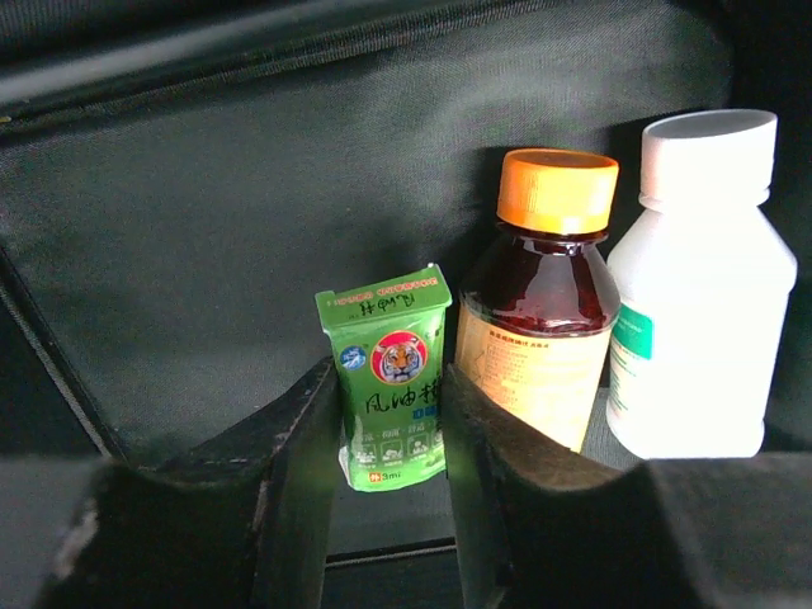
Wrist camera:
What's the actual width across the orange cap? 28 millimetres
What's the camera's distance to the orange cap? 119 millimetres
